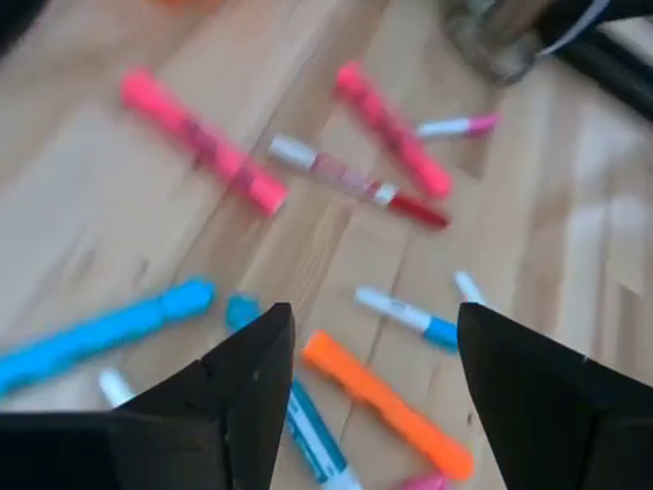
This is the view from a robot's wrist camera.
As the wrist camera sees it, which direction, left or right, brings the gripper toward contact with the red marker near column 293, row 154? left
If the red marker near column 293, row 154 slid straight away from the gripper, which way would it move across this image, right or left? left
